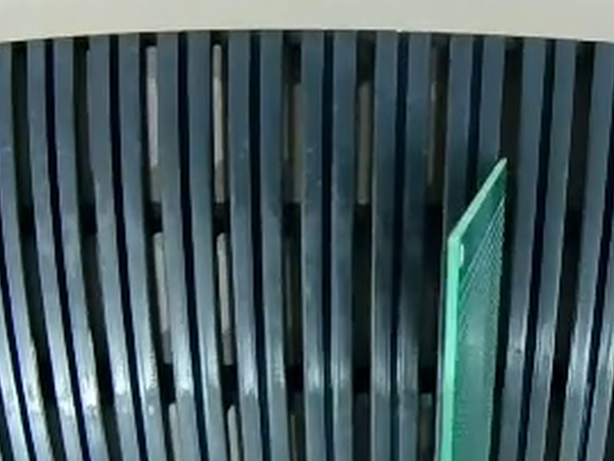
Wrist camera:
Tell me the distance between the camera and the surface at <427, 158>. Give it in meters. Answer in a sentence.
The distance between the lens and the surface at <427, 158> is 0.181 meters.
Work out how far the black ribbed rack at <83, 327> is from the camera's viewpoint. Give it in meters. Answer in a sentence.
The distance between the lens and the black ribbed rack at <83, 327> is 0.194 meters.
